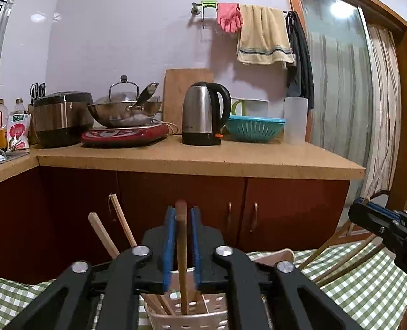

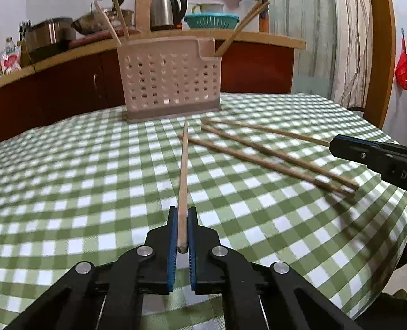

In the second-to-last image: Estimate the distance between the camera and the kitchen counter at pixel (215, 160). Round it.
20 inches.
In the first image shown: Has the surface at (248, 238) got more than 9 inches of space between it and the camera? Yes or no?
Yes.
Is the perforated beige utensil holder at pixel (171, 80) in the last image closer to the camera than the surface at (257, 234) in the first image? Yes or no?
Yes.
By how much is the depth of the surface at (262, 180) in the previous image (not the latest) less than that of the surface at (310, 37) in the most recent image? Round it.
28 inches.
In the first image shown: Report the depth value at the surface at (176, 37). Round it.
36 inches.
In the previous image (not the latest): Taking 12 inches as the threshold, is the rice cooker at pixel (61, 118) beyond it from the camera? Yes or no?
Yes.
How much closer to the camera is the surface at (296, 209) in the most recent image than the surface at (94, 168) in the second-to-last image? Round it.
14 inches.
